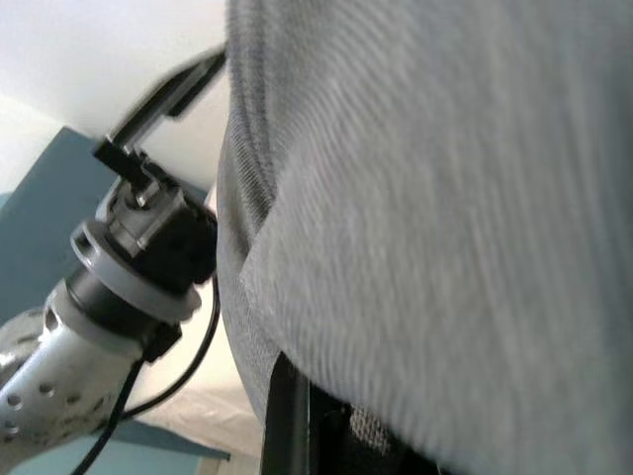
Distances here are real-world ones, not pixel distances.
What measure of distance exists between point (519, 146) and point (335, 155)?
28 mm

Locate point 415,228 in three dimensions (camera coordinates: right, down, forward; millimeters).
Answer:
(15, -1, 62)

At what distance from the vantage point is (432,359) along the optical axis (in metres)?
0.064

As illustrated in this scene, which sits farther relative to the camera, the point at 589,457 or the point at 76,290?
the point at 76,290

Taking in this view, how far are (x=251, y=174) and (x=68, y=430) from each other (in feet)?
0.597

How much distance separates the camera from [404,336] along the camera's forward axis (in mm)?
63

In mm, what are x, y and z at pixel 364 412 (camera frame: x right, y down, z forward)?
(8, 30, 67)

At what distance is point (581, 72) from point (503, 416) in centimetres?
5.1

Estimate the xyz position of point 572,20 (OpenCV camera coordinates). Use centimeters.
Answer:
(3.2, -2.7, 5.1)

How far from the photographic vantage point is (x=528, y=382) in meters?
0.060

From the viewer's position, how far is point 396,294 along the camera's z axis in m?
0.063

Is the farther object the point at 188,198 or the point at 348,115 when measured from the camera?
the point at 188,198

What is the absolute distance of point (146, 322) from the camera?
0.577 feet

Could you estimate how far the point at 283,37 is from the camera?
0.236 ft

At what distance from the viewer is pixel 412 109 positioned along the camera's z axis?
6.3 centimetres

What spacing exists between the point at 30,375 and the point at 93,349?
29mm

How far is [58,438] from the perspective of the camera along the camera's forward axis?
19.0 centimetres

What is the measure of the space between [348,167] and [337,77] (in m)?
0.015

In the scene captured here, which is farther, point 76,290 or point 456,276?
point 76,290

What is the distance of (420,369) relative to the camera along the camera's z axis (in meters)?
0.062

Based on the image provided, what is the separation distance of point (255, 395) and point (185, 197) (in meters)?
0.092
